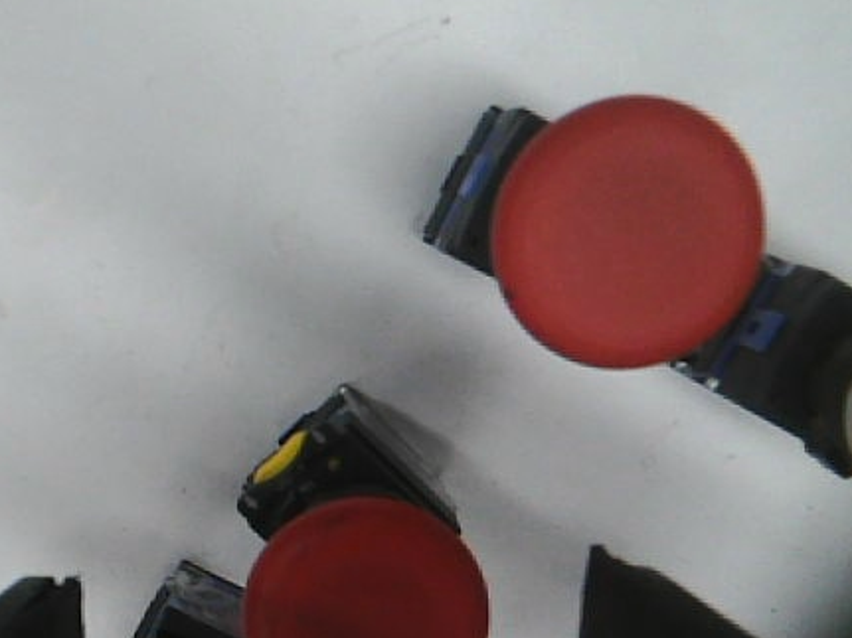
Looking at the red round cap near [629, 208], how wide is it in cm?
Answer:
Something like 3.8 cm.
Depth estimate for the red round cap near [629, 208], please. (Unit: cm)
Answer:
Depth: 13.6 cm.
